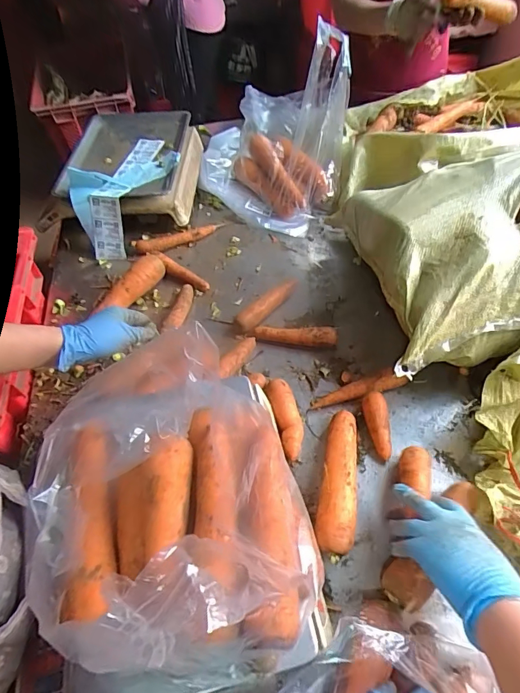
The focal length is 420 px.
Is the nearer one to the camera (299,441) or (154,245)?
(299,441)

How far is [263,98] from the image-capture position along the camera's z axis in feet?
3.06

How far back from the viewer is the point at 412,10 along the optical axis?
34.01 inches

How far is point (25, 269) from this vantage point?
0.74 meters

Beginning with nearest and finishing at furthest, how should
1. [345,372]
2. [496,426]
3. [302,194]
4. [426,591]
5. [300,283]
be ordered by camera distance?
[426,591]
[496,426]
[345,372]
[300,283]
[302,194]

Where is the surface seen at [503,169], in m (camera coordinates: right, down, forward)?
(0.386, -0.280, 0.661)

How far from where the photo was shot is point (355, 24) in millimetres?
1051

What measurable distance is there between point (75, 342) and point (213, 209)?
0.55 m

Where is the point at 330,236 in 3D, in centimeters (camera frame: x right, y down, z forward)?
(15.4, -23.9, 91.0)

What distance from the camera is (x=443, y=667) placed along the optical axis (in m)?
0.41

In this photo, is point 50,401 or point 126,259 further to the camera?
point 126,259

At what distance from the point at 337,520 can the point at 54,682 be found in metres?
0.34

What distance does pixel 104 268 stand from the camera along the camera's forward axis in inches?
33.73

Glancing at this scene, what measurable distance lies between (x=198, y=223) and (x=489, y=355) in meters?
0.64

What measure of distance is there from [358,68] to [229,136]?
0.44 metres

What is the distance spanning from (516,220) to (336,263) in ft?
1.06

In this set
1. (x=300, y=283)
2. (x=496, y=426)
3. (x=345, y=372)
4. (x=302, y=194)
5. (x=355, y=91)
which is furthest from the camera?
(x=355, y=91)

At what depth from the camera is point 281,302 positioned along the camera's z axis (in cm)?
76.4

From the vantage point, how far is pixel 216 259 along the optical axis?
33.71 inches

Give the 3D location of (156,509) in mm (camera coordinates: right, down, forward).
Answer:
(-101, 159, 408)

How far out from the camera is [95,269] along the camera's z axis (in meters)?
0.85

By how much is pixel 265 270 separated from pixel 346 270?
16.1cm

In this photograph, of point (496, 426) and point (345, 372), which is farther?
point (345, 372)
